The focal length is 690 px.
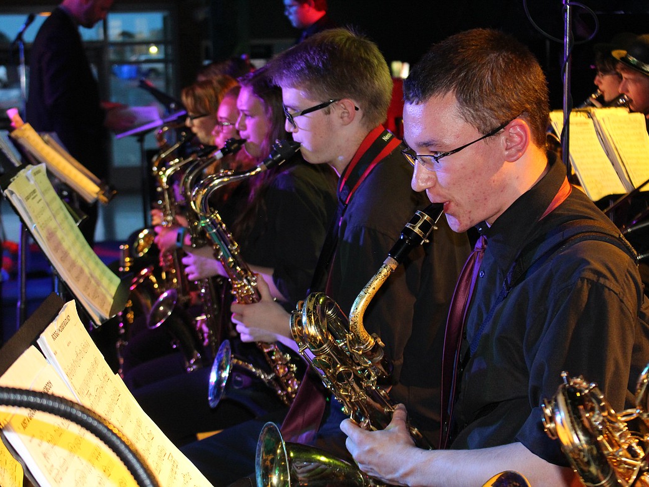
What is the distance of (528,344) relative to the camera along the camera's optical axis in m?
1.40

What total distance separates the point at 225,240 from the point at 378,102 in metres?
0.97

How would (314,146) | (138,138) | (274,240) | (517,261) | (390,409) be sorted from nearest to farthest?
1. (517,261)
2. (390,409)
3. (314,146)
4. (274,240)
5. (138,138)

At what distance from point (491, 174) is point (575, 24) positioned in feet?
6.66

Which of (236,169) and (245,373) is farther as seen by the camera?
(236,169)

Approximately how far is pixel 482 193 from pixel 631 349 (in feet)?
1.60

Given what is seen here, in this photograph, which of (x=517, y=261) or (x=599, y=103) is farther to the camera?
(x=599, y=103)

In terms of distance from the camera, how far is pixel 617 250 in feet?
4.51

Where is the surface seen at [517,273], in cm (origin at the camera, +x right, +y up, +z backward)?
(42, -6, -151)

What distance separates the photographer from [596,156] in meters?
2.61

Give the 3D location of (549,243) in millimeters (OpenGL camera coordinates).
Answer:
(472, -1, -1456)

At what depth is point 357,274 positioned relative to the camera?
207 cm

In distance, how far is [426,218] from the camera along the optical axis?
1.83 metres

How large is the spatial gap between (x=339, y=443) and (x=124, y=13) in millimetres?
13275

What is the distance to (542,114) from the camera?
5.40ft

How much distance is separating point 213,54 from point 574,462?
6.42 meters

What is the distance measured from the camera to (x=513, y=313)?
1.44 metres

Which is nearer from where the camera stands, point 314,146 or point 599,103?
point 314,146

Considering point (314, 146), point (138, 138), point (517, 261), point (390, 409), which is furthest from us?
point (138, 138)

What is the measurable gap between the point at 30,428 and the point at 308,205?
198 centimetres

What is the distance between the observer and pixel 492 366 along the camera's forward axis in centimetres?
149

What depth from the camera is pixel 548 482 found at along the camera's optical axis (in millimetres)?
1345

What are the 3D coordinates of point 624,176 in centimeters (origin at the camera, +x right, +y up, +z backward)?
(113, 25, -262)
